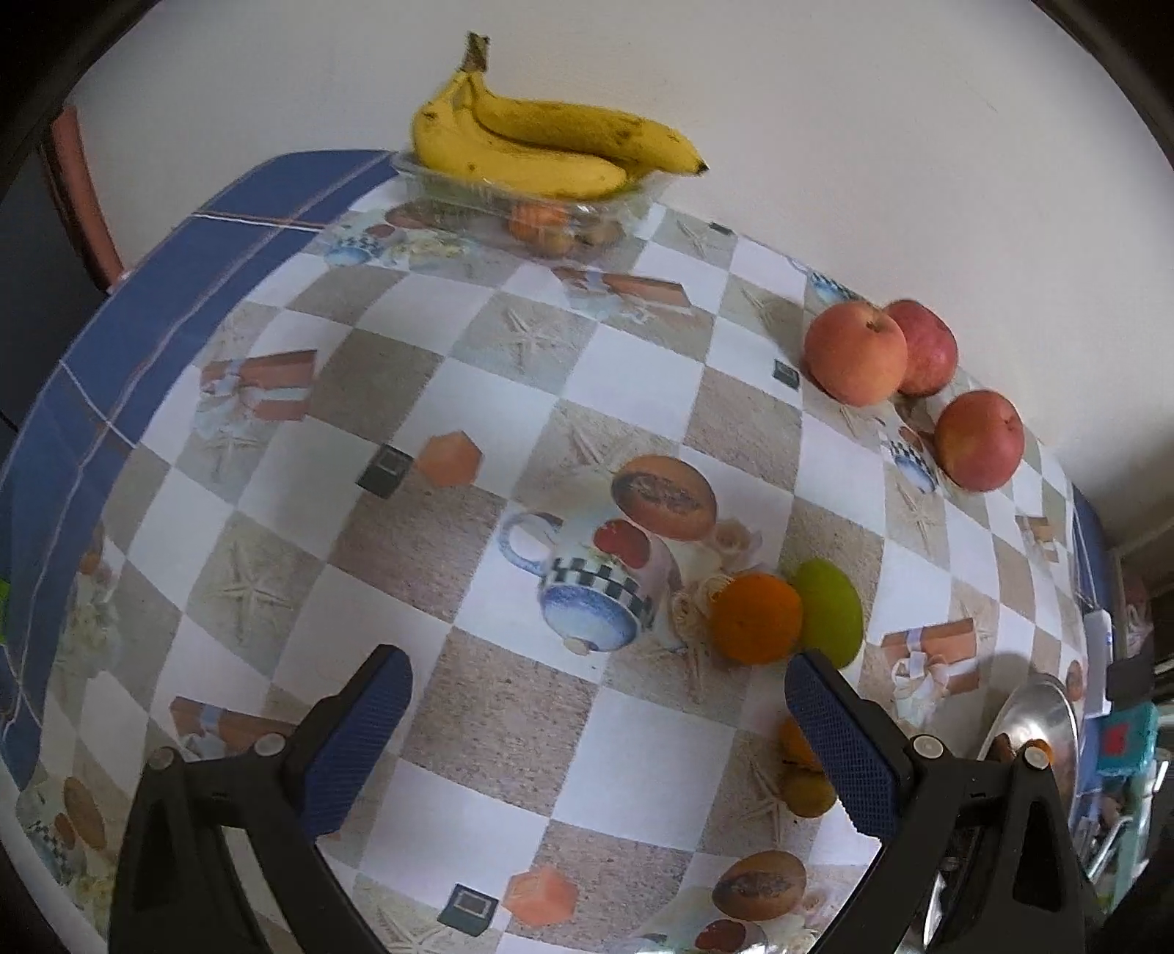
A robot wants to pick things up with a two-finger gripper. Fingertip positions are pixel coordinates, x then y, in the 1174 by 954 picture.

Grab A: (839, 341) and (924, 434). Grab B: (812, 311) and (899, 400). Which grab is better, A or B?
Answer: B

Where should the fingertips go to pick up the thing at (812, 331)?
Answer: [[805, 310], [902, 405]]

